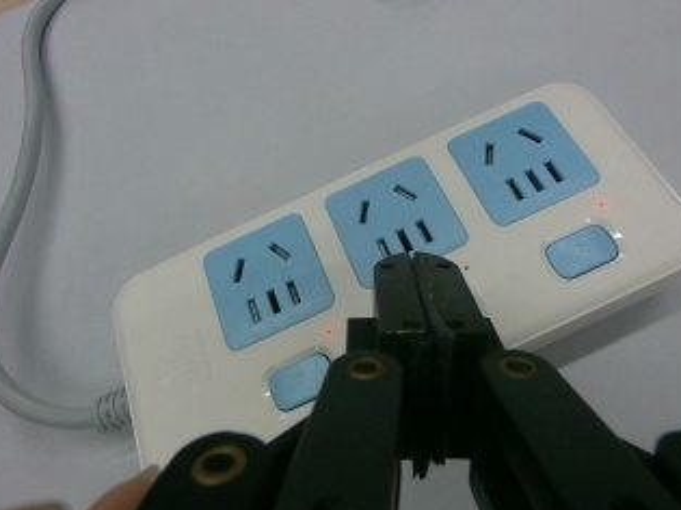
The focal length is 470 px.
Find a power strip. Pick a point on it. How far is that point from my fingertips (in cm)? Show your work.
Where the fingertips would meet: at (414, 290), depth ≈ 11.4 cm
Power strip: at (528, 195), depth ≈ 13.7 cm
Ahead = object depth - fingertip depth = 13.7 - 11.4 = 2.3 cm
Right of the fingertips ≈ 3.5 cm
Down from the fingertips ≈ -2.6 cm
Distance = sqrt(ahead^2 + right^2 + down^2) = sqrt(2.3^2 + 3.5^2 + (-2.6)^2) = 4.9 cm
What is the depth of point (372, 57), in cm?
20.7
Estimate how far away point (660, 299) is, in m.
0.15
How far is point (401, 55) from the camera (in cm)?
20.5
